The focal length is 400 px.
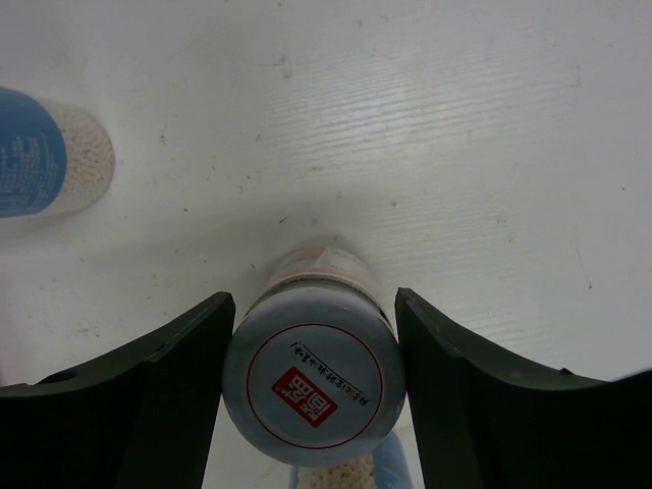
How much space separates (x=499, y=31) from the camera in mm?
207

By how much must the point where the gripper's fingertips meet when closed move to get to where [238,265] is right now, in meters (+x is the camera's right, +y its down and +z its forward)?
(-0.046, -0.009, 0.082)

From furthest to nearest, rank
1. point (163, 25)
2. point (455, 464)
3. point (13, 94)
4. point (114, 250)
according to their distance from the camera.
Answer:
point (114, 250), point (163, 25), point (13, 94), point (455, 464)

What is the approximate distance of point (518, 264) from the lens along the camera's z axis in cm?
22.9

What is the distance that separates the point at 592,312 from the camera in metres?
0.23

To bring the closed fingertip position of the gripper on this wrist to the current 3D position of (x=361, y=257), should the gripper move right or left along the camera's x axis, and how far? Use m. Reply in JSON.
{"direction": "right", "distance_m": 0.024}

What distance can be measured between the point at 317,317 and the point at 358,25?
0.535 ft

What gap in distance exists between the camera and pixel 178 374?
3.80 inches

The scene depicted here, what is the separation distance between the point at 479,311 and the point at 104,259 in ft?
0.72

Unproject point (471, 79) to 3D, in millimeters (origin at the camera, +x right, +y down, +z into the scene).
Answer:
(76, -90, 212)

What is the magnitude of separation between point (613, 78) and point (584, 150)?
1.53 inches

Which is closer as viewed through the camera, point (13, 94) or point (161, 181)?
point (13, 94)

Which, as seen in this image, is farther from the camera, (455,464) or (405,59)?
(405,59)

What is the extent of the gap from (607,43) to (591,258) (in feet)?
0.38

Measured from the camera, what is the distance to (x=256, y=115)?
0.708 ft

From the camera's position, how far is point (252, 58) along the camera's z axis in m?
0.21

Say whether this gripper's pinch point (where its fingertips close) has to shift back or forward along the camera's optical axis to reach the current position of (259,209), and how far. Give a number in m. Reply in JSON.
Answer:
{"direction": "forward", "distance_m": 0.076}

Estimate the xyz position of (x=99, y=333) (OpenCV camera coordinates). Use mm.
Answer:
(-137, 51, 239)

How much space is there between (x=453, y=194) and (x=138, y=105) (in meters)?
0.18

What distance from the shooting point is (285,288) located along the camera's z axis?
0.13 metres

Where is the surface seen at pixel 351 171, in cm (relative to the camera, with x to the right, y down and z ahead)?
(1.3, -4.2, 22.1)

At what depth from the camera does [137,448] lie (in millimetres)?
76

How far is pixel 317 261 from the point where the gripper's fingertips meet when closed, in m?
0.03

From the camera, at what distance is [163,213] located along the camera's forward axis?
0.23 meters

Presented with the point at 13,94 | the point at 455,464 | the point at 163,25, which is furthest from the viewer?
the point at 163,25

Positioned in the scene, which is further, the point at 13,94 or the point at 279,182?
the point at 279,182
